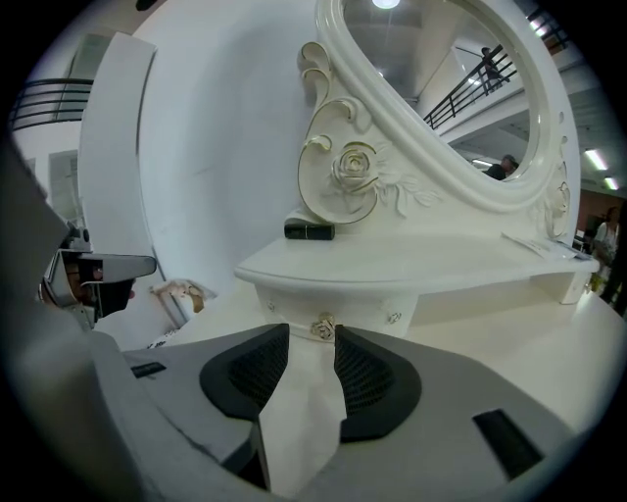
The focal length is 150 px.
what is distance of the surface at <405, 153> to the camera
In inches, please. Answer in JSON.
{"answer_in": 6.3}
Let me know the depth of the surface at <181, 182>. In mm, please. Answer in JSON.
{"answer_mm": 310}
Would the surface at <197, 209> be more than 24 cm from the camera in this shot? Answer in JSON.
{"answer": true}
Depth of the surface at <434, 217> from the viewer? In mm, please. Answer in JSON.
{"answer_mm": 179}
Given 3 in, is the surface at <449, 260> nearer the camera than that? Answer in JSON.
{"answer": false}
